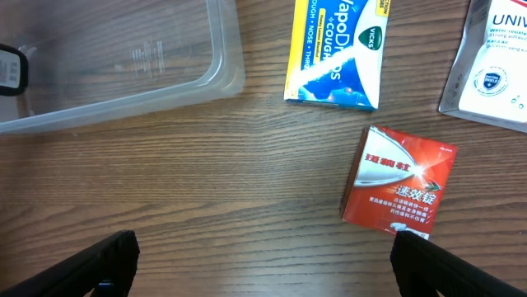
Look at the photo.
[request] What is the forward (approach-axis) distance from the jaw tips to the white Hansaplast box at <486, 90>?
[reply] About 12.8 cm
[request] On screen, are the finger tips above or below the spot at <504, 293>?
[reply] Above
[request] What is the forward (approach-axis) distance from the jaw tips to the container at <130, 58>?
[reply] About 24.9 cm
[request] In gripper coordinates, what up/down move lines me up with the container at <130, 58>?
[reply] 3.7 cm up
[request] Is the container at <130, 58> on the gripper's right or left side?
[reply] Left
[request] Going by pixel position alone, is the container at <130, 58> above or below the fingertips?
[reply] Above
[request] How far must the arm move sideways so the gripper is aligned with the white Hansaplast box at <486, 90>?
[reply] 16.8 cm to the right
